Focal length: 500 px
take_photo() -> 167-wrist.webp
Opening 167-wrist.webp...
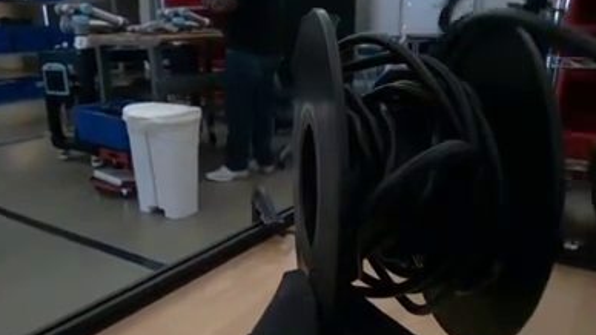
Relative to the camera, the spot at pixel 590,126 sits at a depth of 1.76 m.
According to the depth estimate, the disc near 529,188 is 0.09 m from the camera.
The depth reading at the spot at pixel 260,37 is 3.32 m.
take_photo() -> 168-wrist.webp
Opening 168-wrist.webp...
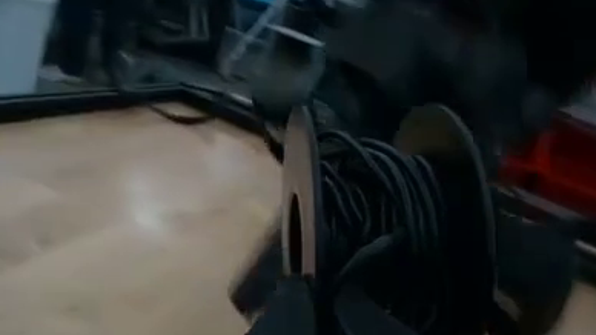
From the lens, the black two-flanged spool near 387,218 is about 0.13 m away.
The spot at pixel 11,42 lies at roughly 2.47 m from the camera.
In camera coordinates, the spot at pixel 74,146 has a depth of 0.44 m.
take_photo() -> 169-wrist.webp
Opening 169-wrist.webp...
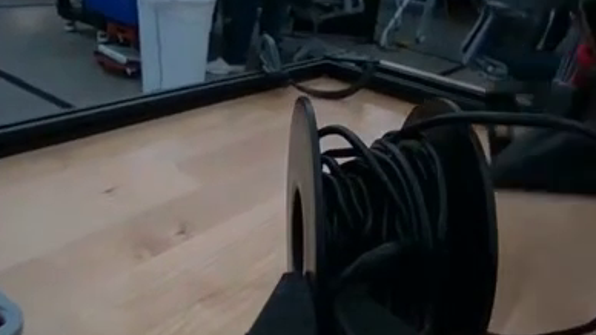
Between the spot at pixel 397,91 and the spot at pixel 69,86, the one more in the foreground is the spot at pixel 397,91.
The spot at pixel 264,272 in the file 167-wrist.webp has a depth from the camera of 0.53 m.
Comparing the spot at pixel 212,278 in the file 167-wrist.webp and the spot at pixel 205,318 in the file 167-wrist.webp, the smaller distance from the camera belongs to the spot at pixel 205,318 in the file 167-wrist.webp.
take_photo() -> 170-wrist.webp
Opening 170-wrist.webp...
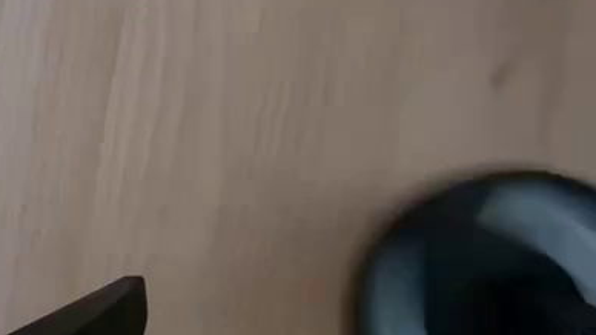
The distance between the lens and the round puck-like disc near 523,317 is 0.10 m.
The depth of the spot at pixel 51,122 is 0.16 m.
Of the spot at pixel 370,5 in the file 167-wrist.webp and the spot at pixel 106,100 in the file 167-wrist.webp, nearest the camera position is the spot at pixel 106,100 in the file 167-wrist.webp.
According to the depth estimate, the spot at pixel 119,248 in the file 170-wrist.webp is 0.15 m from the camera.
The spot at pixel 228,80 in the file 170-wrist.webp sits 0.15 m from the camera.
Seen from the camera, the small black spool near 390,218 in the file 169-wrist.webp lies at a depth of 0.12 m.
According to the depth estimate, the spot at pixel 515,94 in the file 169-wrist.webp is 0.34 m from the camera.
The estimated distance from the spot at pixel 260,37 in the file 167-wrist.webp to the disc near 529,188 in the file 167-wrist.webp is 3.35 m.
